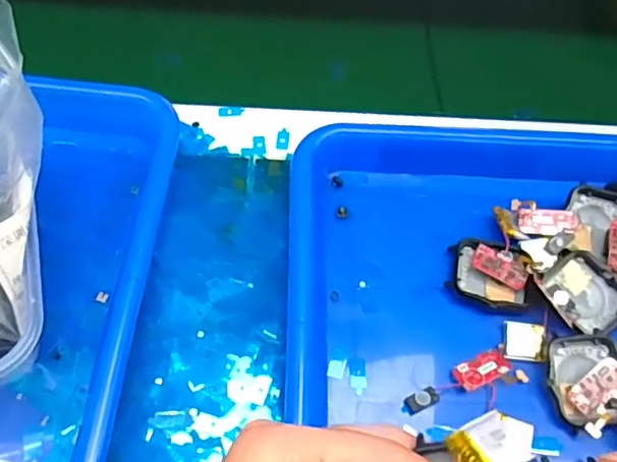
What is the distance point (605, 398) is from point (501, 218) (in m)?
0.11

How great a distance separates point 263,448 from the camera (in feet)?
0.59

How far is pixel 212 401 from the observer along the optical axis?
0.28 m

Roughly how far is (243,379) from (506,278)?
0.15m

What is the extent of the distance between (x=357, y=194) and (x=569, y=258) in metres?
0.12

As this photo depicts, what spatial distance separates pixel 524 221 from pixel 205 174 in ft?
0.63

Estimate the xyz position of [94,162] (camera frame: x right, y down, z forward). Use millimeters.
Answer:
(-129, -41, 347)

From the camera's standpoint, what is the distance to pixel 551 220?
1.074 ft

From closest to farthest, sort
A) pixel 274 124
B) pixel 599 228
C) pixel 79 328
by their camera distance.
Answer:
pixel 79 328 < pixel 599 228 < pixel 274 124

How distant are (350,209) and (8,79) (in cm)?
18.6

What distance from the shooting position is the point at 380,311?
0.31m

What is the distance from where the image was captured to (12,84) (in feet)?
0.76

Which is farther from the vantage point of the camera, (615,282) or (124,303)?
(615,282)

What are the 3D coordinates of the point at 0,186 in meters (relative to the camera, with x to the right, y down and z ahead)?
(-0.120, -0.017, 0.225)

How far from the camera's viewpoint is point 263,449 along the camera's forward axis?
17.9 cm

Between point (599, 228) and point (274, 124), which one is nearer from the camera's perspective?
point (599, 228)

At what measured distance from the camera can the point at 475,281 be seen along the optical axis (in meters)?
0.32

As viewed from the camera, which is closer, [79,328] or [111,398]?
[111,398]

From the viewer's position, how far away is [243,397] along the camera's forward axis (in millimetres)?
284

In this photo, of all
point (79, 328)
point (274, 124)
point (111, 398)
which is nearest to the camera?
point (111, 398)

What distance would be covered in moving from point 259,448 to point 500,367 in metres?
0.16

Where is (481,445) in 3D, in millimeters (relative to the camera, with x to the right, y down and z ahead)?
(56, 69, 186)

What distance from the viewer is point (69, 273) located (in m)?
0.31
